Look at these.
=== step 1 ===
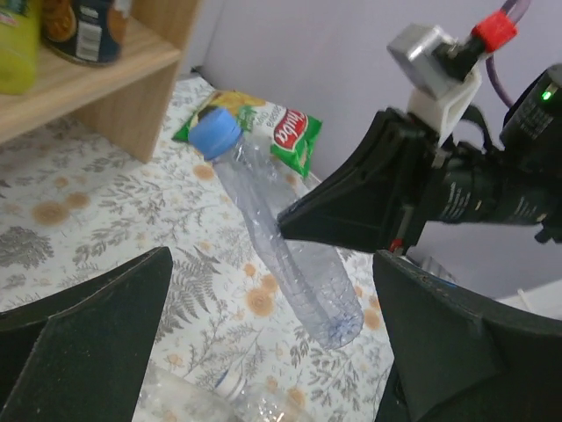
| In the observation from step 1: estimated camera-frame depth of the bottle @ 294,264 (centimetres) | 27.3 |
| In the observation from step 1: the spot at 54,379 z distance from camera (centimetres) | 7.2 |
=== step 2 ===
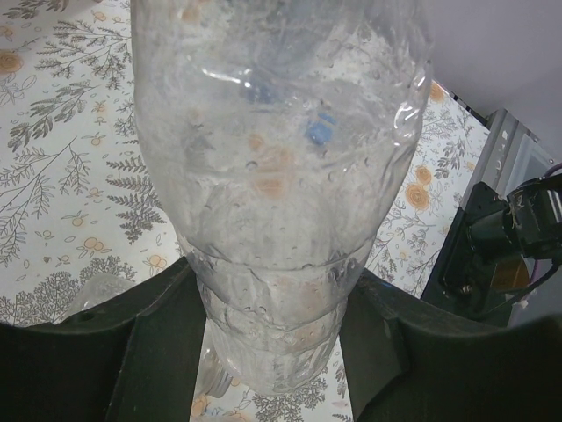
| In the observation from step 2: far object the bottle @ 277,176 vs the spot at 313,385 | spot at 313,385 |
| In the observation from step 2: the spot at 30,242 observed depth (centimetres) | 30.3 |
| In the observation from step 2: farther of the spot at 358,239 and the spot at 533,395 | spot at 358,239 |
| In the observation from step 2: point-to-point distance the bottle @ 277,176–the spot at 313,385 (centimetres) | 32.0 |
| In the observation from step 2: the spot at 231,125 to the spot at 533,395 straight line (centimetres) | 7.0 |
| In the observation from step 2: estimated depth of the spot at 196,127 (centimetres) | 8.1 |
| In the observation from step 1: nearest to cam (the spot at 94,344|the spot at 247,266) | spot at 94,344 |
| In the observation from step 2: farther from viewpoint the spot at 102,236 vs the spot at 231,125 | spot at 102,236 |
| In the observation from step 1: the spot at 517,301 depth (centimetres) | 47.6 |
